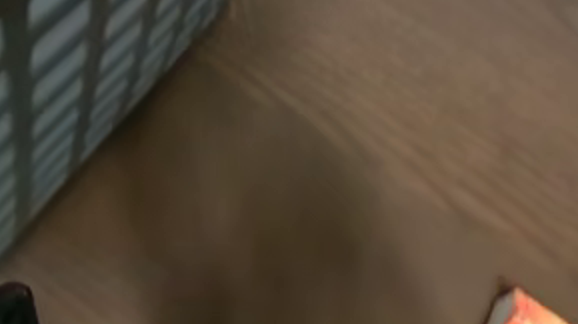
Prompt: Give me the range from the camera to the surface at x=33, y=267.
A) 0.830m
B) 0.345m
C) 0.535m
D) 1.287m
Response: B)

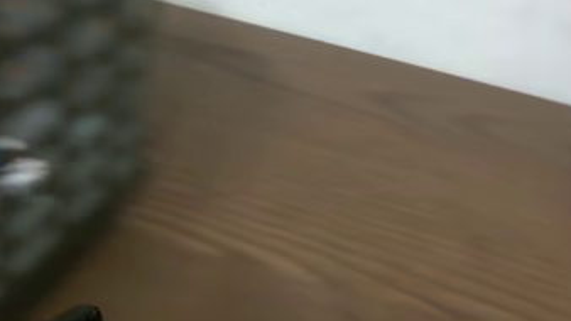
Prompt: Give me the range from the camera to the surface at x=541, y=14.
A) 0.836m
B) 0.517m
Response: B)

